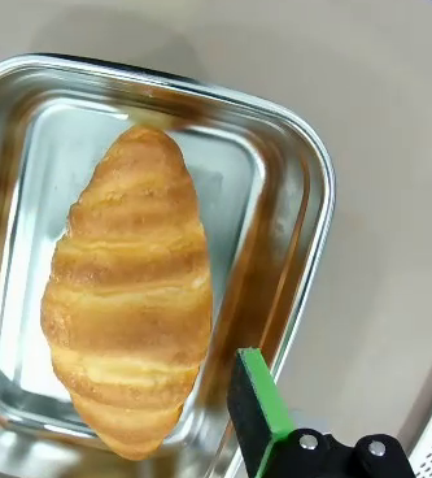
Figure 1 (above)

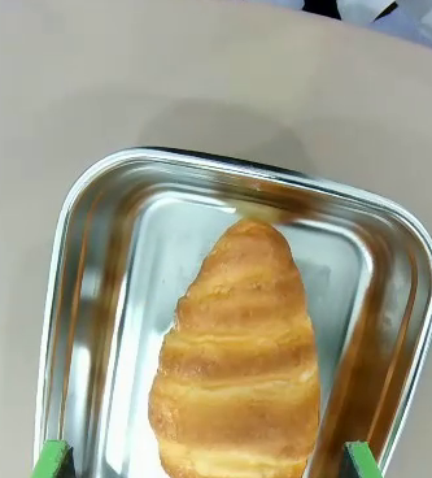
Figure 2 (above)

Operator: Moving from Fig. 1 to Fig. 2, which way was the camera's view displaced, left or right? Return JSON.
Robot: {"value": "left"}
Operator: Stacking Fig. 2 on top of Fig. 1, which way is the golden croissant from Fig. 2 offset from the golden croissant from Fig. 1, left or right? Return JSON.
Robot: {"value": "right"}
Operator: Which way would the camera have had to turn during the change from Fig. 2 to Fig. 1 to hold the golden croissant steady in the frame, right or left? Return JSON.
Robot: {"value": "left"}
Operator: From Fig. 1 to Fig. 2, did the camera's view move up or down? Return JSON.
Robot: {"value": "up"}
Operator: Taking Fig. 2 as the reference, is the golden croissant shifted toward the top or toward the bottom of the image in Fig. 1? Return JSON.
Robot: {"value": "toward the top"}
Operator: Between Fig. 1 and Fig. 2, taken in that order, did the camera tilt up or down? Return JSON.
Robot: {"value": "up"}
